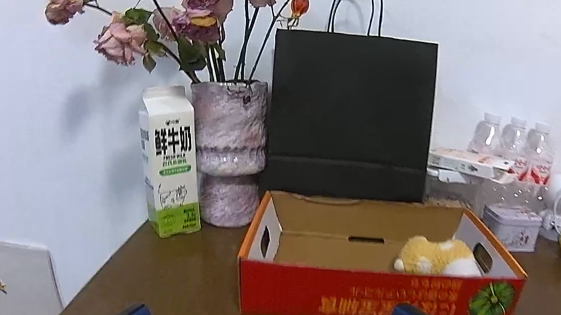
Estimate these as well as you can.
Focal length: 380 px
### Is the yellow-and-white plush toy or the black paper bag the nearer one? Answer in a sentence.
The closer one is the yellow-and-white plush toy.

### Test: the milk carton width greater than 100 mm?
nope

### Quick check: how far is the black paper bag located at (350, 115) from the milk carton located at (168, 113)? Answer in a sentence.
It comes to 268 mm.

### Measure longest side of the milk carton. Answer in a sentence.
I'd say 230 mm.

